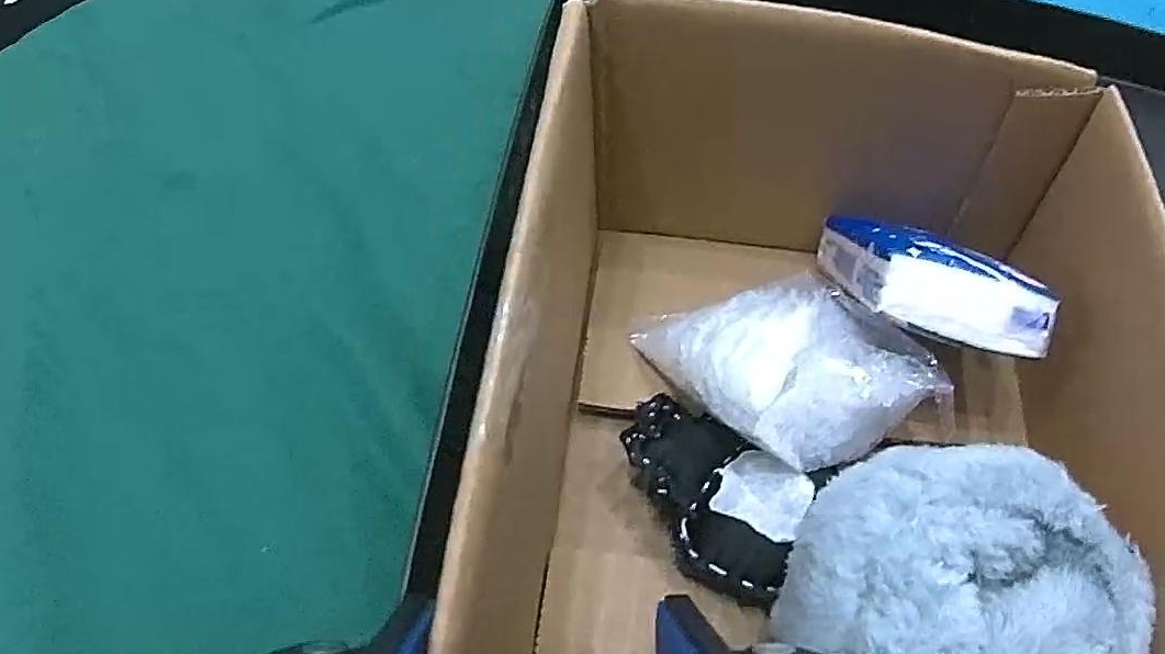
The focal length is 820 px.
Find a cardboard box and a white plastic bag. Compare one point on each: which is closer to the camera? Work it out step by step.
Cardboard box: pixel (702, 135), depth ~ 22.3 cm
White plastic bag: pixel (806, 373), depth ~ 18.8 cm
Depths: 18.8 < 22.3
Closer: white plastic bag
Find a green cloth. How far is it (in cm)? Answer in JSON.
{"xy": [92, 373], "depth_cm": 28.2}
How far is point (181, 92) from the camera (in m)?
0.35
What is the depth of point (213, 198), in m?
0.31
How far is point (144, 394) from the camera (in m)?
0.27
